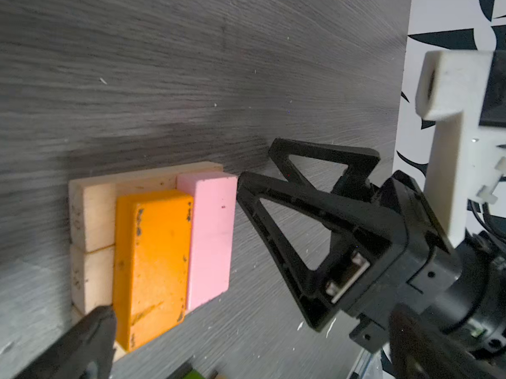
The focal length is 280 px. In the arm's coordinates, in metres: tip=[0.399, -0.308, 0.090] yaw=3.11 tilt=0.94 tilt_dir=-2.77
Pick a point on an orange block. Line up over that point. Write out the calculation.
Orange block: at (152, 220)
Going straight down, the gripper lands at: (163, 279)
Error right in the image ≈ -0.005 m
Error up in the image ≈ 0.025 m
Image right, in the arm's axes = (cos(yaw), sin(yaw)) = (cos(3.11), sin(3.11)) = (-1.000, 0.032)
Image up, in the arm's axes = (-sin(yaw), cos(yaw)) = (-0.032, -1.000)
Move = error right · image right + error up · image up = -0.005 · (-1.000, 0.032) + 0.025 · (-0.032, -1.000) = (0.004, -0.025) m
New position = tip + move = (0.399, -0.308) + (0.004, -0.025) = (0.403, -0.333) m
Distance to move = √(0.004² + (-0.025)²) = 0.025 m
Lined up before the move (within 0.02 m)? 0.025 ≥ 0.02, so no
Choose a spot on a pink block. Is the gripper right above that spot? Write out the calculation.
Pink block: at (211, 187)
Going straight down, the gripper lands at: (163, 279)
Error right in the image ≈ 0.027 m
Error up in the image ≈ 0.032 m
Image right, in the arm's axes = (cos(yaw), sin(yaw)) = (cos(3.11), sin(3.11)) = (-1.000, 0.032)
Image up, in the arm's axes = (-sin(yaw), cos(yaw)) = (-0.032, -1.000)
Move = error right · image right + error up · image up = 0.027 · (-1.000, 0.032) + 0.032 · (-0.032, -1.000) = (-0.028, -0.031) m
New position = tip + move = (0.399, -0.308) + (-0.028, -0.031) = (0.371, -0.339) m
Distance to move = √((-0.028)² + (-0.031)²) = 0.042 m
Lined up (within 0.02 m)? 0.042 ≥ 0.02, so no
